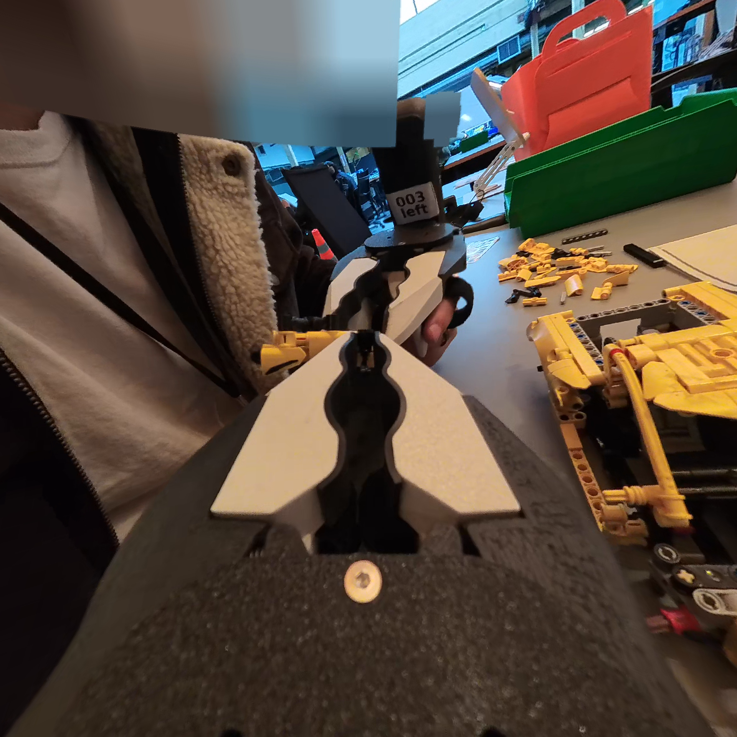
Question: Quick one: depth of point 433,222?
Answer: 259 mm

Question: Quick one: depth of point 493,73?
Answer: 4906 mm

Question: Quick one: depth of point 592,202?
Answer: 484 mm

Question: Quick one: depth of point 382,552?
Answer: 180 mm

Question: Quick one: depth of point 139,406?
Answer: 225 mm

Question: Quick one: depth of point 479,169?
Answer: 2593 mm

